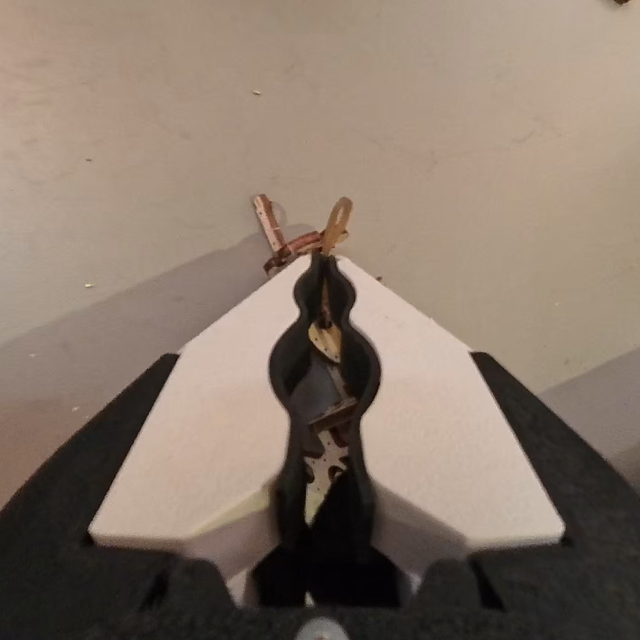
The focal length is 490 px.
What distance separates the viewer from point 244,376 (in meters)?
0.090

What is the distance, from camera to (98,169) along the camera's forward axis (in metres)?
0.154

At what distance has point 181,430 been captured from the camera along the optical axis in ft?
0.262

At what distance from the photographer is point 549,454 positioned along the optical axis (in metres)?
0.075

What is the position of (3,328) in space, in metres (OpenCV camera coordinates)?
(-0.091, 0.002, 0.143)

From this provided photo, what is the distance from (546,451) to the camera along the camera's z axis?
75 millimetres

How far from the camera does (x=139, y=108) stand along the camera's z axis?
15.8 centimetres

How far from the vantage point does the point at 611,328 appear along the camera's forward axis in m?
0.225

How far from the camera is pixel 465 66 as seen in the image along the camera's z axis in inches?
8.00

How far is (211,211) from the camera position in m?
0.165
